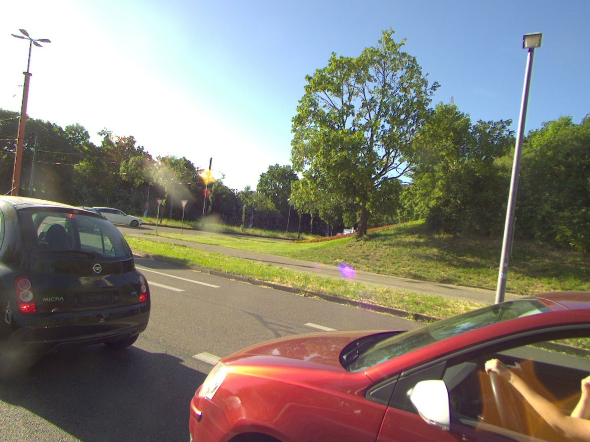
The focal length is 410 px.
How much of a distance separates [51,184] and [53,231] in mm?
72735

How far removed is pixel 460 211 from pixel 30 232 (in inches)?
839

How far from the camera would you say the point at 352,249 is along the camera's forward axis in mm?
22993

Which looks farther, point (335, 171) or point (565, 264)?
point (335, 171)

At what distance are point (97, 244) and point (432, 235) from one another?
2072 centimetres

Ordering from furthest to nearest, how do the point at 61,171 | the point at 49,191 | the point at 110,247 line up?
the point at 49,191 → the point at 61,171 → the point at 110,247

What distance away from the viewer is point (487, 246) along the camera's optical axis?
1957 centimetres

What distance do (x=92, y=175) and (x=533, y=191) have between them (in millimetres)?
67811

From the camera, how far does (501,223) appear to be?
20.2 m

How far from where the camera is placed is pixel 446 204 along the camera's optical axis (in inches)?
900

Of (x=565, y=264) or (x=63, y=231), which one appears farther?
(x=565, y=264)

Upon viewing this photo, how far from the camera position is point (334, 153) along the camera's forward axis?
1987 cm

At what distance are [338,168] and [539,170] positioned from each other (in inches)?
360

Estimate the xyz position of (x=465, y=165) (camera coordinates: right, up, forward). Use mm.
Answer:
(8207, 2565, 20668)

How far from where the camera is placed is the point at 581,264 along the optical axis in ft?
55.5

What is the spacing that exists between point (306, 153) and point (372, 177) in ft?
12.7

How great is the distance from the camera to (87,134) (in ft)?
235

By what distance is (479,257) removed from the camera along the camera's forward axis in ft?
61.5

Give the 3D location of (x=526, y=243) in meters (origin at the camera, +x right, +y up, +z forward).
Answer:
(10.32, -1.00, 19.29)

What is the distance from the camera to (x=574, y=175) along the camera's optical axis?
66.3ft

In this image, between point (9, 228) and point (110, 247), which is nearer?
point (9, 228)

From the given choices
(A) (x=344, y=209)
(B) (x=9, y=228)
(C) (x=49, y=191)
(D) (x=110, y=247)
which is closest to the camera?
(B) (x=9, y=228)

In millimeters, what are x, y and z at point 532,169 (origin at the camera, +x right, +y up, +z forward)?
(10852, 2251, 19890)
